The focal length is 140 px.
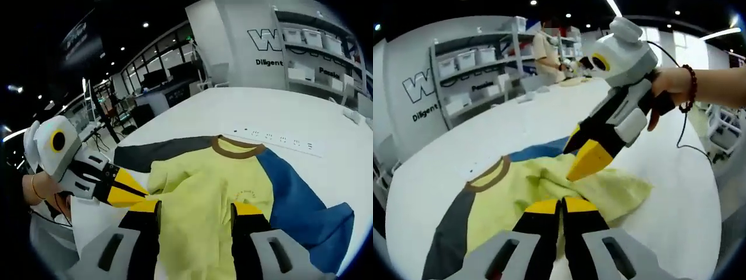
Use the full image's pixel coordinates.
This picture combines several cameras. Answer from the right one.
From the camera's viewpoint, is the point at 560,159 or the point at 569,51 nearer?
the point at 560,159

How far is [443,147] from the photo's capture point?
465mm

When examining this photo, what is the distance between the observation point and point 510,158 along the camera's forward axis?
1.082 ft

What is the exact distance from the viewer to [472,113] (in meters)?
2.038

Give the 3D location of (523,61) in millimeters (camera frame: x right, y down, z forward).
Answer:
(-885, -1900, 2833)

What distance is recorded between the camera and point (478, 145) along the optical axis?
16.78 inches

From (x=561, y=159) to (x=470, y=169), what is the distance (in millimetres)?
256

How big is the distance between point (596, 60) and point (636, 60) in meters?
0.053

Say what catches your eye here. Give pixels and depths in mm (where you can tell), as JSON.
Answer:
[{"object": "grey sleeve", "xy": [447, 232]}, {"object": "shirt", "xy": [543, 188], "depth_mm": 237}, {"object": "white table", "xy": [453, 156], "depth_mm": 386}, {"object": "blue sleeve", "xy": [539, 151], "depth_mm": 336}, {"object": "brown collar", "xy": [488, 173], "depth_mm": 289}]

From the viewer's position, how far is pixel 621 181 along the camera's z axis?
225 mm

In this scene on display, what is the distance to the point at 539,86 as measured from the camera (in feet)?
4.353

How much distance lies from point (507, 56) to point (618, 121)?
2.641 metres

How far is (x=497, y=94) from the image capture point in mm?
1951

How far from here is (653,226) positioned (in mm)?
136

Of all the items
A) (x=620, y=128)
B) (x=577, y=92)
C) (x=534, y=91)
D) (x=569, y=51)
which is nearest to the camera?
(x=620, y=128)

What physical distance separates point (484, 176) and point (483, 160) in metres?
0.082

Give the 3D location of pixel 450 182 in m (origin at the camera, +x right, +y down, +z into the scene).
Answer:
(-0.299, 0.119, 0.270)

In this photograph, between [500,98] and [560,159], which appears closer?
[560,159]
